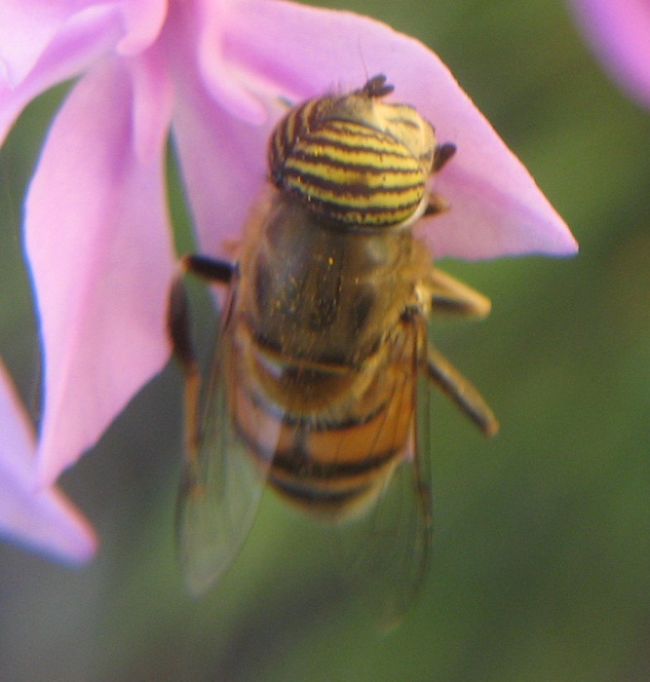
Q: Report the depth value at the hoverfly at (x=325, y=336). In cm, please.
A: 4.5 cm
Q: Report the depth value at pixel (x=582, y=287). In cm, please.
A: 6.0 cm
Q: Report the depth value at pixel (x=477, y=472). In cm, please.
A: 6.2 cm
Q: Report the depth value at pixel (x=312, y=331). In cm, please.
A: 4.4 cm
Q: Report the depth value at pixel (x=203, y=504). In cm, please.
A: 4.8 cm
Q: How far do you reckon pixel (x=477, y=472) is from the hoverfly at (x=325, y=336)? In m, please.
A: 0.019 m
